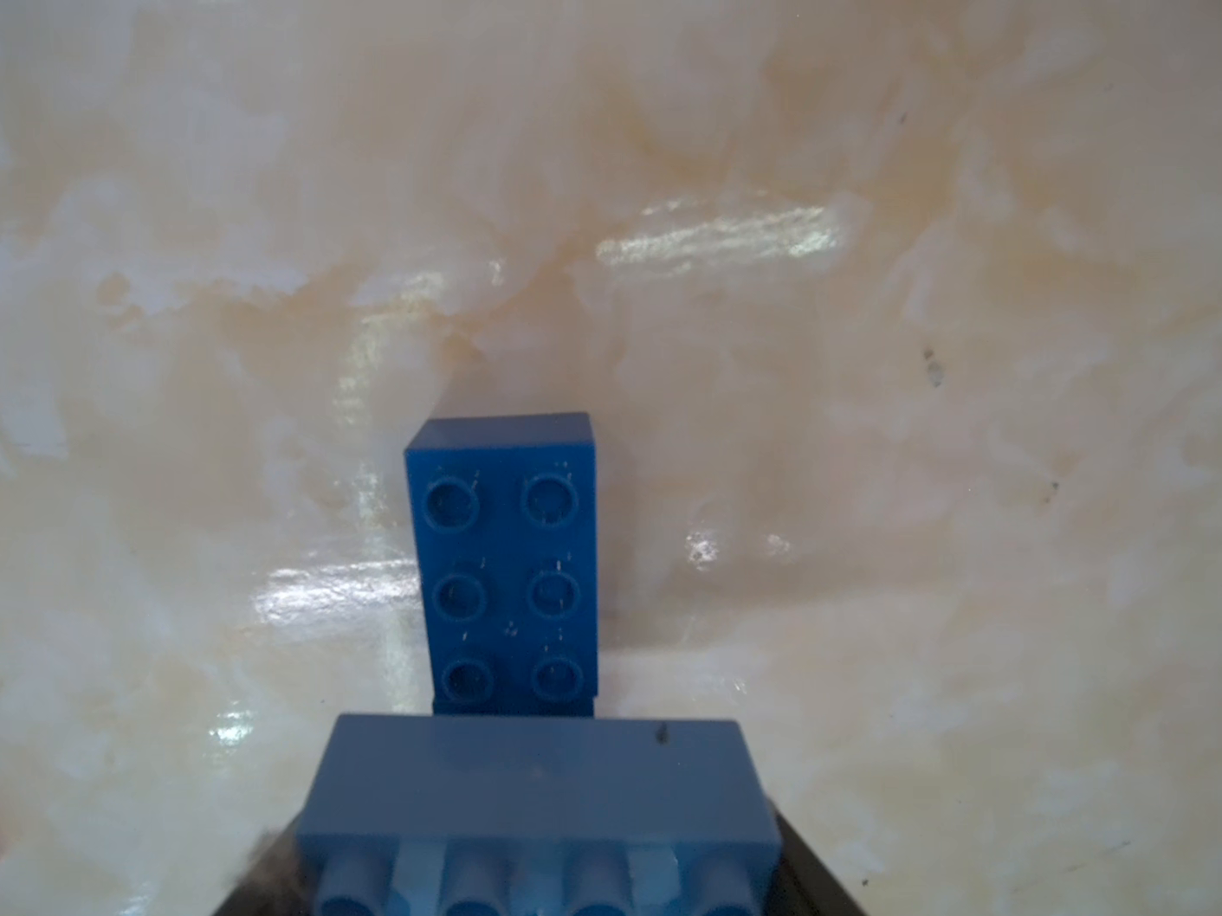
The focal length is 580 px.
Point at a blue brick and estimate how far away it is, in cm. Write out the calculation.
Position in the image: (499, 474)
Edges: (420, 567), (596, 564)
Apparent size = sqrt((596 - 420)^2 + (567 - 564)^2) = 176 px
Actual size: about 3.1 cm
Depth = focal length * actual size / apparent size = 580 * 3.1 / 176 = 10.2 cm
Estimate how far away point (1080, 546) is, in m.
0.12
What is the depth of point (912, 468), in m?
0.12
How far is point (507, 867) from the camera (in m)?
0.07
